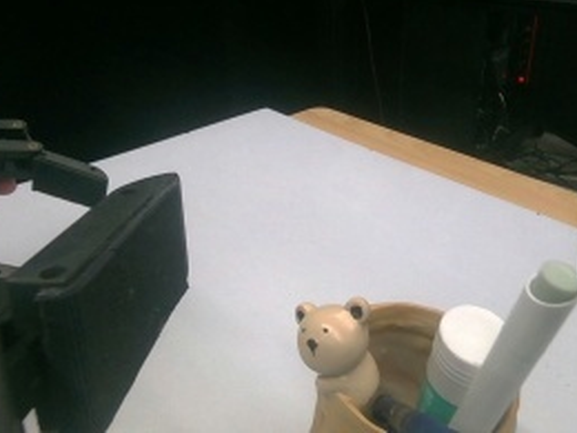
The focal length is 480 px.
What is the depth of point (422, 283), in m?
0.350
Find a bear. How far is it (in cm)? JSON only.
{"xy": [336, 354], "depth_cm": 17.2}
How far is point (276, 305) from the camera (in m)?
0.331
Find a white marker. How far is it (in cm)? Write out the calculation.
Location: (551, 294)
Opposite edges: (497, 337), (536, 362)
Span in the image = sqrt((536 - 497)^2 + (362 - 337)^2) = 46 px
True span ≈ 1.2 cm
Depth = focal length * true span / span in the image = 480 * 1.2 / 46 = 12.5 cm
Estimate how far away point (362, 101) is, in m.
1.585
